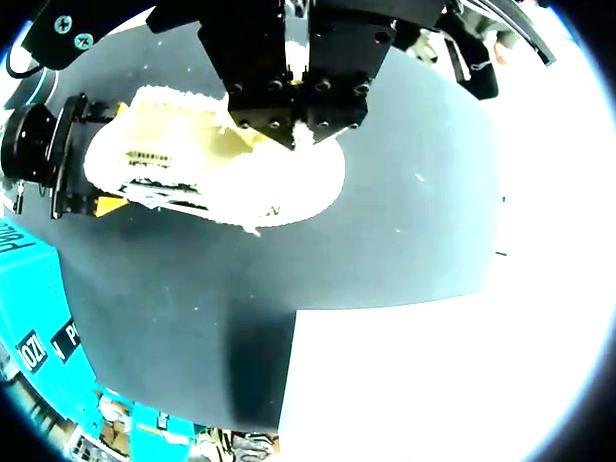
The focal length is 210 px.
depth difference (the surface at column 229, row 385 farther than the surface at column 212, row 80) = 5.4 cm.
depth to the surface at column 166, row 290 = 19.9 cm.
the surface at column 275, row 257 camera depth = 22.0 cm.
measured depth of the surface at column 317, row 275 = 23.2 cm.
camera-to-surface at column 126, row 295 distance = 18.6 cm.
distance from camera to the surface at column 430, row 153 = 24.5 cm.
